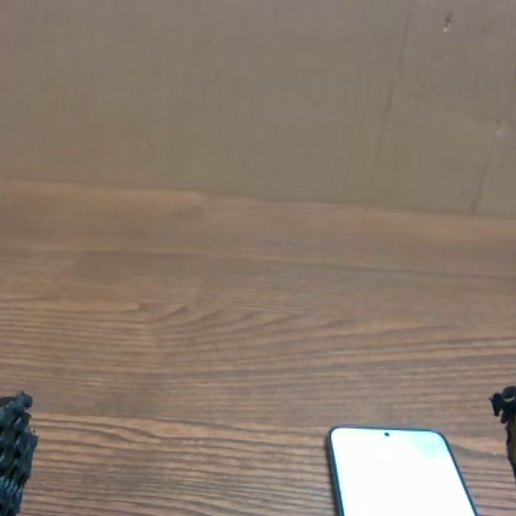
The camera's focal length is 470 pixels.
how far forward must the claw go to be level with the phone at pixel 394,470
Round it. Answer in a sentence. Projected onto the approach axis, the distance from the fingertips to the phone at pixel 394,470 comes to 12cm.
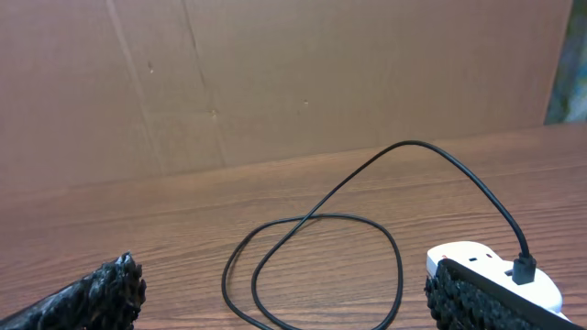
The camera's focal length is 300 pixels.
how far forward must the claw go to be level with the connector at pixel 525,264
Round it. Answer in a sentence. Projected onto the approach axis, the distance from the fingertips to the connector at pixel 525,264 comes to 10cm.
